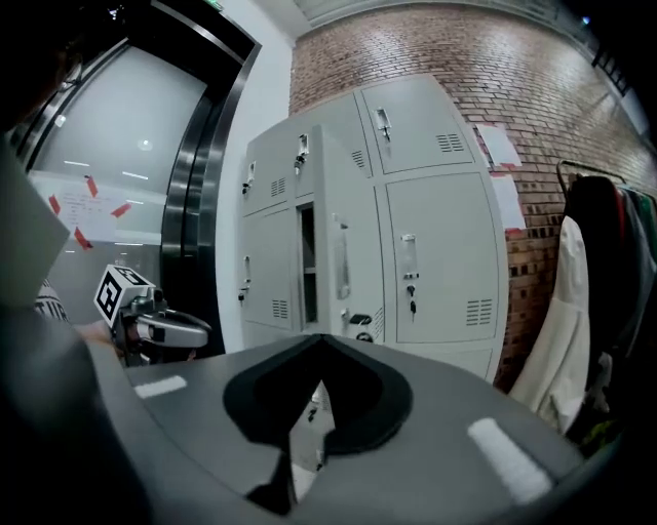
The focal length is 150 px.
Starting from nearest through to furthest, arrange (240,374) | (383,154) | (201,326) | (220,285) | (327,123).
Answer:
1. (240,374)
2. (201,326)
3. (383,154)
4. (327,123)
5. (220,285)

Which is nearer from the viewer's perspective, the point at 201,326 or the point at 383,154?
the point at 201,326

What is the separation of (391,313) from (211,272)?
0.641m

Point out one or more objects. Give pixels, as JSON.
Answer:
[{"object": "door", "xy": [333, 256]}]

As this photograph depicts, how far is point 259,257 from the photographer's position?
56.5 centimetres

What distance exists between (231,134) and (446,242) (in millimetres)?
1032

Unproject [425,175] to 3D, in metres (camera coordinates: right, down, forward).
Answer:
(0.252, -0.223, 0.338)

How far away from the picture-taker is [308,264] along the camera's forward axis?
1.657 feet

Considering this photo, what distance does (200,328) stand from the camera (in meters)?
0.163

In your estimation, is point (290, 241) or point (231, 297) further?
point (231, 297)

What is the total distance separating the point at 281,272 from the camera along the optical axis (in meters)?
0.516

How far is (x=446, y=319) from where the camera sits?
0.309 m

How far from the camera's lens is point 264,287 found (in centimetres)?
54.9

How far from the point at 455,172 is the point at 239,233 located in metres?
0.797

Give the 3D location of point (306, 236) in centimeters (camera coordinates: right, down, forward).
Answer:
(-7.6, -8.3, 51.6)

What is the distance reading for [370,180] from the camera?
15.80 inches

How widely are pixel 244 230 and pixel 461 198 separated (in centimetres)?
75.5

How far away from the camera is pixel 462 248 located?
301 mm
